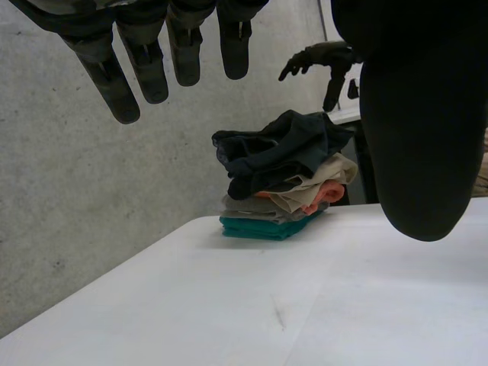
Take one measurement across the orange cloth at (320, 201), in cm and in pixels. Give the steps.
Physical size ≈ 9.7 cm
Endpoints: (307, 215), (339, 183)
Size in pixels = √((339 - 307)² + (215 - 183)²) = 45 px
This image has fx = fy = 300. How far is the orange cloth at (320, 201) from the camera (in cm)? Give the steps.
Distance from the camera = focal length × physical size / size in pixels = 300 × 9.7 / 45 = 64.7 cm
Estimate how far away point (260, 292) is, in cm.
46.8
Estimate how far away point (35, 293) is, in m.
0.60
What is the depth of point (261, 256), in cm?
58.7
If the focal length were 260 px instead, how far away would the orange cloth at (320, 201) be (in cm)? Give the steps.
Distance from the camera = focal length × physical size / size in pixels = 260 × 9.7 / 45 = 56.0 cm
